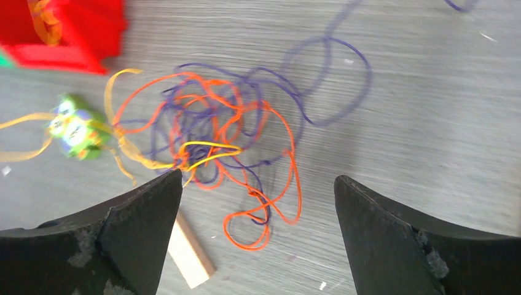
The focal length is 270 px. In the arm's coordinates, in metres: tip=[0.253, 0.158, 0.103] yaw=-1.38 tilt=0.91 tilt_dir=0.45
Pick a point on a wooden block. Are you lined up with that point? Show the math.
Wooden block: at (185, 250)
Spot straight below the gripper: (291, 166)
Offset right in the image ≈ -0.103 m
Offset up in the image ≈ -0.084 m
Image right, in the arm's axes = (cos(yaw), sin(yaw)) = (cos(-1.38), sin(-1.38)) = (0.190, -0.982)
Image up, in the arm's axes = (-sin(yaw), cos(yaw)) = (0.982, 0.190)
Move = offset right * image right + offset up * image up = -0.103 * (0.190, -0.982) + (-0.084) * (0.982, 0.190) = (-0.102, 0.085) m
Goal = tip + move = (0.253, 0.158) + (-0.102, 0.085) = (0.151, 0.243) m
Distance to move = sqrt((-0.102)^2 + 0.085^2) = 0.133 m
Lined up (within 0.02 m)? 0.133 >= 0.02, so no
